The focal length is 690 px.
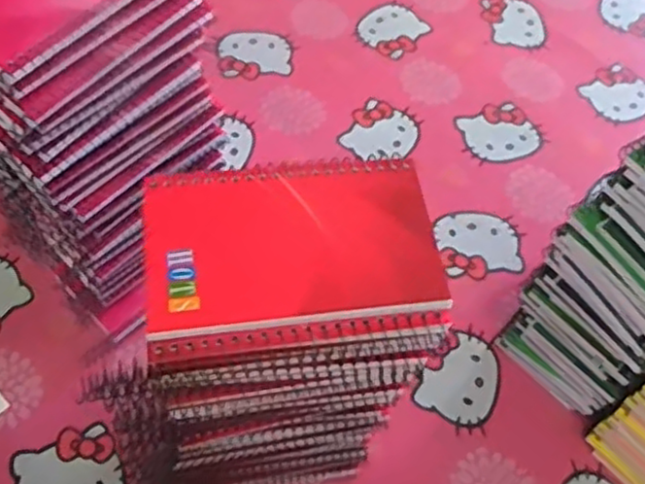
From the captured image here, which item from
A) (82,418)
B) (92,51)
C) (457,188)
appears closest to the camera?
(92,51)

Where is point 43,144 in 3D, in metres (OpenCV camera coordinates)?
(-0.161, -0.056, 0.396)

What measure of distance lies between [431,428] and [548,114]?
36.7 cm

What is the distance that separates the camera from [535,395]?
574mm

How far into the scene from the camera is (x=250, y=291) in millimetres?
300

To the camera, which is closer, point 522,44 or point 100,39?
point 100,39

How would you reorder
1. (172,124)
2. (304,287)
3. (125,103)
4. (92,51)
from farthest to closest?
(172,124)
(125,103)
(92,51)
(304,287)

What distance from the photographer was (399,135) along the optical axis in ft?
2.337

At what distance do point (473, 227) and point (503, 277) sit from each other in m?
0.057

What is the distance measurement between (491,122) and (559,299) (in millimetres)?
272

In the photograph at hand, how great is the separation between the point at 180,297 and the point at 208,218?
0.042 meters

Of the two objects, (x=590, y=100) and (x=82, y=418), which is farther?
(x=590, y=100)

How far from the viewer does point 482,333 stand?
606 mm

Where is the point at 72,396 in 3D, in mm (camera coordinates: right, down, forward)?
(-200, 123, 550)

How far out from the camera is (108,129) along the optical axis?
431mm

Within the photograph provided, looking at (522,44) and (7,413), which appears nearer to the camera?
(7,413)

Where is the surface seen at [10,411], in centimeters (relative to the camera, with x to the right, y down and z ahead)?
(-24.8, 13.4, 54.6)

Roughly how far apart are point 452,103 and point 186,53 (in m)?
0.373

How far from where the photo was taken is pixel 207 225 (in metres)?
0.316

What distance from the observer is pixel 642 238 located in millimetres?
414

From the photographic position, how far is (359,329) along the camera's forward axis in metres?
0.300

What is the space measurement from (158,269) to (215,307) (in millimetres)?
30

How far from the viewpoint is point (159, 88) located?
44.3 centimetres
